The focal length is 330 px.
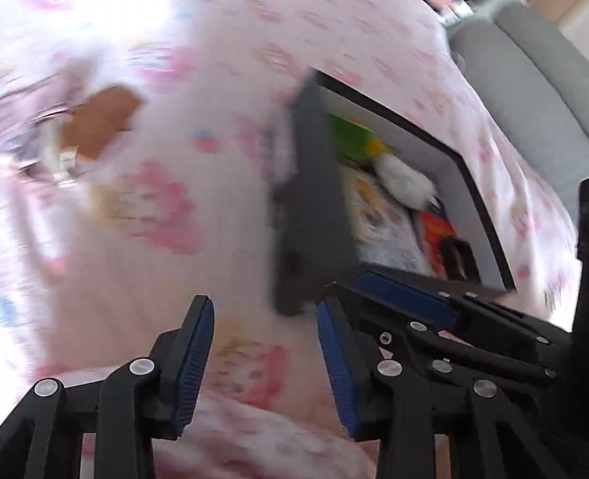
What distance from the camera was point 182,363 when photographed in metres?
0.080

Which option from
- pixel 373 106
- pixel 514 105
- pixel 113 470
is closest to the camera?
pixel 113 470

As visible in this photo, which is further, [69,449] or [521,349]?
[521,349]

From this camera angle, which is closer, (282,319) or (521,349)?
(521,349)

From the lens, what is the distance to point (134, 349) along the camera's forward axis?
0.218m

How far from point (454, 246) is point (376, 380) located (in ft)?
1.299

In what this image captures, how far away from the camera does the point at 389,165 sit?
393 millimetres

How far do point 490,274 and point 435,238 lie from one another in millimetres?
97

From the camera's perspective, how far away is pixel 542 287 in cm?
48.8

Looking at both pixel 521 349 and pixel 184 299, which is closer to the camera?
pixel 521 349

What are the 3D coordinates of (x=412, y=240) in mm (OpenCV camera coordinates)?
(151, 2, 405)

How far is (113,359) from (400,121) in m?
0.417

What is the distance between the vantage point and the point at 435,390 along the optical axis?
76 millimetres

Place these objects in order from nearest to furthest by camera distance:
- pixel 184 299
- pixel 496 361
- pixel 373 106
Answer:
pixel 496 361 → pixel 184 299 → pixel 373 106

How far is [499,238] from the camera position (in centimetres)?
54.7

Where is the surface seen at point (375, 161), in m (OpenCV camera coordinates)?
(0.102, -0.096, 0.397)

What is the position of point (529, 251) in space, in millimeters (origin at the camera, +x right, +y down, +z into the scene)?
(465, 28, 528)

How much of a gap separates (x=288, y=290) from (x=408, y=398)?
22.4 cm

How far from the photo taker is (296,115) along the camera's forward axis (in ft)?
1.129

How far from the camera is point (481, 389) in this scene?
2.82 inches

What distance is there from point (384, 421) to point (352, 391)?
12 millimetres

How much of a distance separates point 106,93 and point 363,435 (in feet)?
1.193

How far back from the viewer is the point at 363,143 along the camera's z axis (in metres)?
0.383
